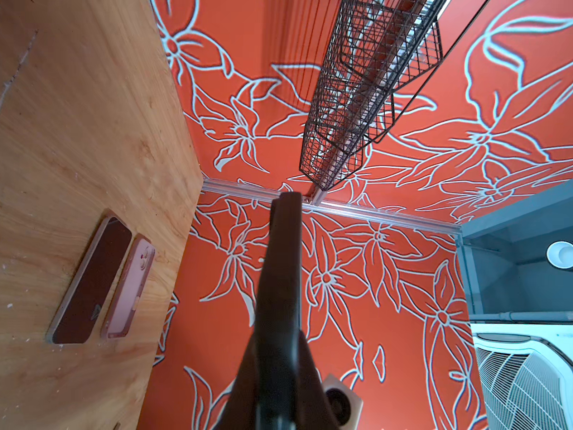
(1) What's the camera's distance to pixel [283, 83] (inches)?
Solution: I'd say 18.6 inches.
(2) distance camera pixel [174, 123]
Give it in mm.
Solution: Pixel [174, 123] sits about 478 millimeters away.
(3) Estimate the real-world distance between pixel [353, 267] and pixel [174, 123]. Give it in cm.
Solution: Roughly 67.1 centimeters in a straight line.
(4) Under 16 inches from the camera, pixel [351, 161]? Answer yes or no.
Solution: No
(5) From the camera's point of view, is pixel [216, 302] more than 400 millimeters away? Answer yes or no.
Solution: Yes
